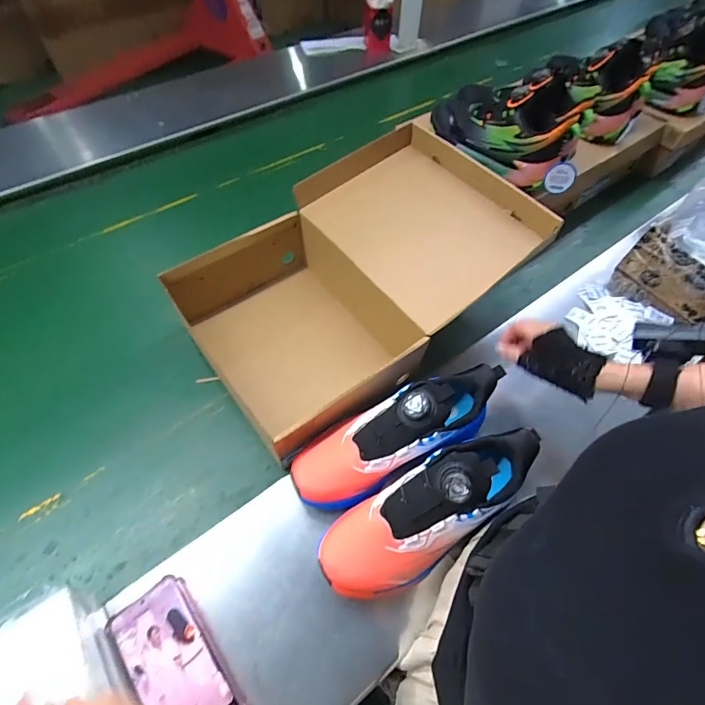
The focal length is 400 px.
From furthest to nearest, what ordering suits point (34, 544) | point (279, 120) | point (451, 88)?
1. point (451, 88)
2. point (279, 120)
3. point (34, 544)

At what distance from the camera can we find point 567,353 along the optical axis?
46.5cm

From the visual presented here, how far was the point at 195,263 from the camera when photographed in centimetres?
59.5

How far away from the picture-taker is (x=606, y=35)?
1351 millimetres

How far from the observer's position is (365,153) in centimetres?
66.6

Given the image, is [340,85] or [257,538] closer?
[257,538]

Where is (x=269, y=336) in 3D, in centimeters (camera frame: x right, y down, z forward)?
(-14.2, -2.7, 67.9)

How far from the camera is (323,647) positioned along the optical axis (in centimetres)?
42.9

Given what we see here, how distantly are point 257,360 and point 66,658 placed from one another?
42.1 cm

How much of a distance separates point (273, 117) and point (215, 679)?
1044 mm

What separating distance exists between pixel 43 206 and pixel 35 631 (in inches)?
31.47

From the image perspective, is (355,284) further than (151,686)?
Yes

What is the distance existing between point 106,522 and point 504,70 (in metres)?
1.45

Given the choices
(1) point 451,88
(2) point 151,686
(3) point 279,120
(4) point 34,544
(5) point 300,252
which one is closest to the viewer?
(2) point 151,686

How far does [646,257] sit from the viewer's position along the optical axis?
0.68 meters

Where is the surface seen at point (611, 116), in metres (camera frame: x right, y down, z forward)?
(0.489, -0.447, 0.749)

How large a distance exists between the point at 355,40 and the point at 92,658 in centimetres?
137.3

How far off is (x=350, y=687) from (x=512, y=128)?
2.616ft

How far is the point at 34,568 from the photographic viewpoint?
1.569 feet

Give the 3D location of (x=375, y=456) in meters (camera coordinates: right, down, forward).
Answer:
(0.026, 0.119, 0.452)

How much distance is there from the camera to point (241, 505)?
525 millimetres

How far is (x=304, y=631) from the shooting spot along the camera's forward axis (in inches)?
16.71

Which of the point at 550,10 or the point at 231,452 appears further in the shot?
the point at 550,10
